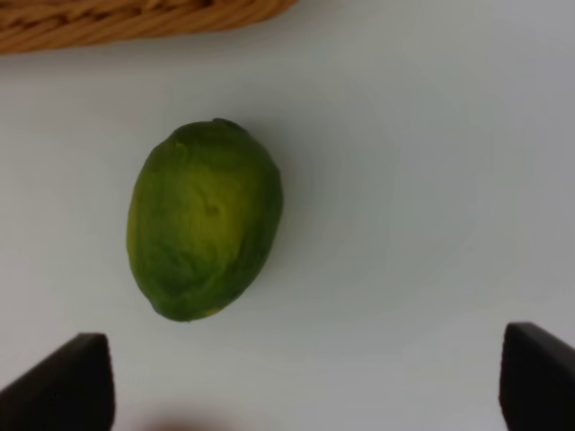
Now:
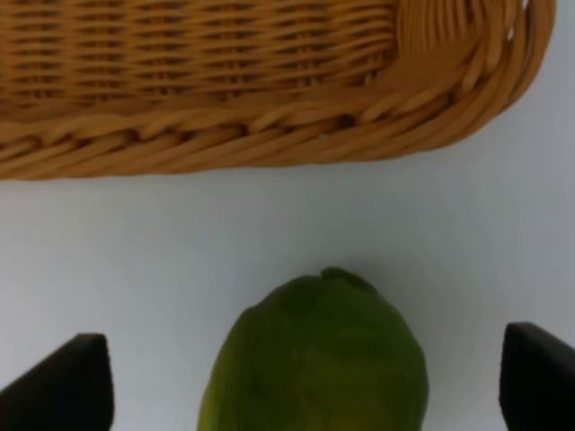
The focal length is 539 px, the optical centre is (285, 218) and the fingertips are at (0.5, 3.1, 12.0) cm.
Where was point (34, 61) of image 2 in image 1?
out of view
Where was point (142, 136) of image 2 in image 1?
[69, 19]
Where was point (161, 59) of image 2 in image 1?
out of view
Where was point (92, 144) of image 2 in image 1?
[35, 26]
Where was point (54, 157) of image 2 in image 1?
[10, 37]
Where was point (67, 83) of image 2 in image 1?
out of view
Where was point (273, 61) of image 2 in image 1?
out of view
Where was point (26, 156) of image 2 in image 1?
out of view
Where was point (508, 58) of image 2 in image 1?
out of view
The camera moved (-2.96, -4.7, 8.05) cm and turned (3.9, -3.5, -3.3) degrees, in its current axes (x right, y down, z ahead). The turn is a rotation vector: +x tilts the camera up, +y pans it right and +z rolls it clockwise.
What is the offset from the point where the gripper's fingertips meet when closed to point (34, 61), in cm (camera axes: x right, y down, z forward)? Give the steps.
Match in image 1: out of view, so can't triangulate
Estimated depth ≈ 20.5 cm
Right of the camera ≈ -9.4 cm
Down from the camera ≈ -5.9 cm
Offset = (right, down, depth) - fingertips = (-9.4, -5.9, 20.5) - (0.5, 3.1, 12.0) = (-9.9, -9.0, 8.5) cm
Between the fingers? no
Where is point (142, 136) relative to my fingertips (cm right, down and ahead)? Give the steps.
Match in image 1: (69, 19)
Lens distortion: small
With the camera's turn undone = (69, 19) rotated by (-3.9, 3.5, 3.3) degrees = (121, 53)
Disparity in y = 53 - 136 = -83 px
Pixels from centre = 53 - 218 = -165 px
Depth = (focal length · move down - pixels from centre · move ahead) / disparity = (539 · (-4.7) - (-165) · 8.05) / (-83) = (-2533.3 - (-1328.25)) / (-83) = -1205.05 / (-83) = 14.5 cm
Right of the camera = (x - centre x) · depth / focal length = (142 - 285) · 14.5 / 539 = -3.8 cm
Down from the camera = (y - centre y) · depth / focal length = (136 - 218) · 14.5 / 539 = -2.2 cm
Offset = (right, down, depth) - fingertips = (-3.8, -2.2, 14.5) - (0.5, 3.1, 12.0) = (-4.3, -5.3, 2.5) cm
Between the fingers? no
